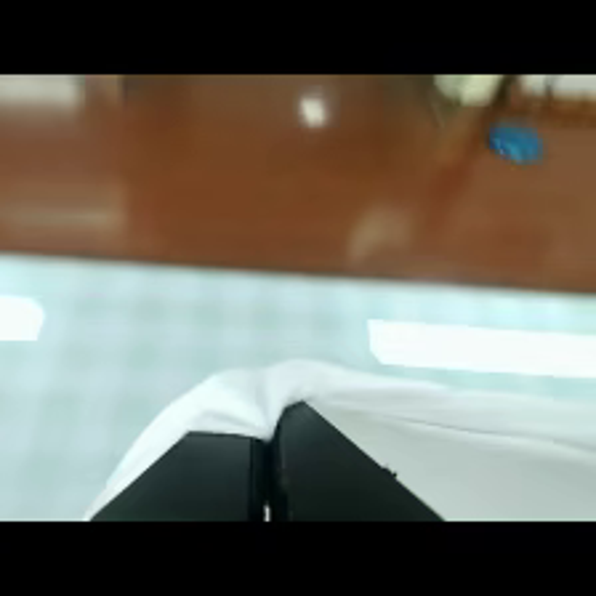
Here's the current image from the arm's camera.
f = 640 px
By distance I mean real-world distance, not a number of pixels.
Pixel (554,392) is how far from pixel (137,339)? 20.9 in.
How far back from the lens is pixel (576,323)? 35.4 in.
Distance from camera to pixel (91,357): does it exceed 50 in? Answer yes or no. No.
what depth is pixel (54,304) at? 31.5 in.
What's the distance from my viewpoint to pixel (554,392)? 32.1 in.
